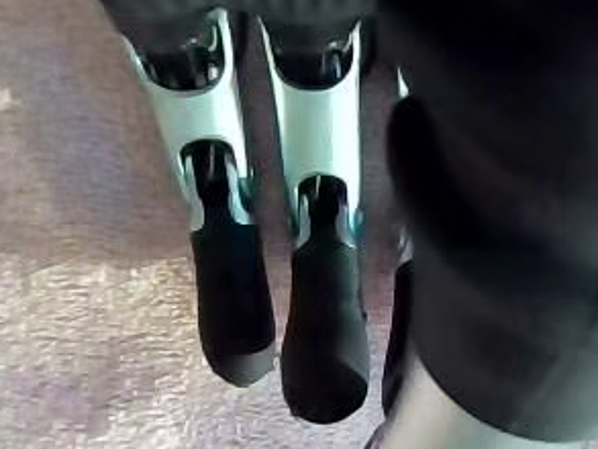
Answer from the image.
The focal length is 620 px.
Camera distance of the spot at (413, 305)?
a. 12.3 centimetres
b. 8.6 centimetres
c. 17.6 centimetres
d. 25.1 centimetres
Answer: b
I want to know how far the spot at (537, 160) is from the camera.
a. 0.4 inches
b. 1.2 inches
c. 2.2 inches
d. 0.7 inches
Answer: c
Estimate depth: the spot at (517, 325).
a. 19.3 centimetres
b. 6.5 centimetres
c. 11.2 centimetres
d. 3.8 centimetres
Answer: b
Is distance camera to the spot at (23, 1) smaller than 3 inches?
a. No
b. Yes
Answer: a
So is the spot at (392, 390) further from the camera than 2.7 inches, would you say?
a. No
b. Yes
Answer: b
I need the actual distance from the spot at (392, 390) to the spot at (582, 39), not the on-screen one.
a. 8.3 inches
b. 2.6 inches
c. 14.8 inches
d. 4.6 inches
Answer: b
